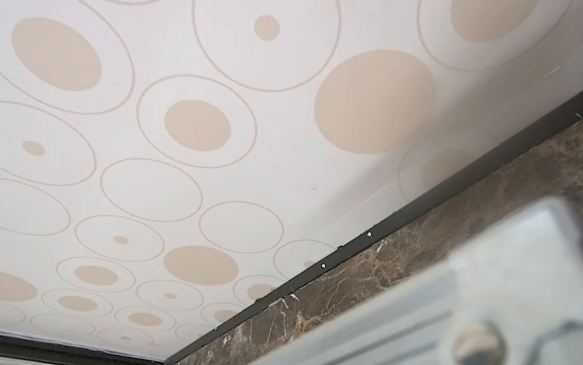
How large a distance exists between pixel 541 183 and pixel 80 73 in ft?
1.197

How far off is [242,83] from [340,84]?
8.1cm

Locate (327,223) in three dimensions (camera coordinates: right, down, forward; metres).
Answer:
(0.045, 0.049, 0.465)

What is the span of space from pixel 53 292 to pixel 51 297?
0.84 inches

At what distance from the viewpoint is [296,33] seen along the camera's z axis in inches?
11.43

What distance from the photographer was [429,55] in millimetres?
302

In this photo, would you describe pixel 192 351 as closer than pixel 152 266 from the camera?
No

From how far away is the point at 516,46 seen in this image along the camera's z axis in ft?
0.967

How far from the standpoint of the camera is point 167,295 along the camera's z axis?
61.0 centimetres

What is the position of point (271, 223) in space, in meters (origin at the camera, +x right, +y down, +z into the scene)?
(-0.024, 0.048, 0.464)

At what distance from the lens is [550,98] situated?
1.060 feet

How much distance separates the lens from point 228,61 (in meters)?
0.307

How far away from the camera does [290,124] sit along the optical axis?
1.160 ft

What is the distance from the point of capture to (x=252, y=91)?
1.074 ft

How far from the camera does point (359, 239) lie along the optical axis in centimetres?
45.0

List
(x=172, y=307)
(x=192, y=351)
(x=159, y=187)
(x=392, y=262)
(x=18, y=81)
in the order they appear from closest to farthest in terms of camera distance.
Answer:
(x=18, y=81) → (x=392, y=262) → (x=159, y=187) → (x=172, y=307) → (x=192, y=351)

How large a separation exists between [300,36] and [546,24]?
178 millimetres

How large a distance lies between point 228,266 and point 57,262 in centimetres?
23.3

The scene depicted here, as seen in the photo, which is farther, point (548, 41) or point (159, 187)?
point (159, 187)

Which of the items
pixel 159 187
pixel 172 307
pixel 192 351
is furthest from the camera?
pixel 192 351

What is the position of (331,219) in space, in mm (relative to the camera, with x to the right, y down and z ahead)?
(49, 43, 457)

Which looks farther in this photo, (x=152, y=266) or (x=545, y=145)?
(x=152, y=266)

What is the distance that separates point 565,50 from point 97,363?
90.1cm
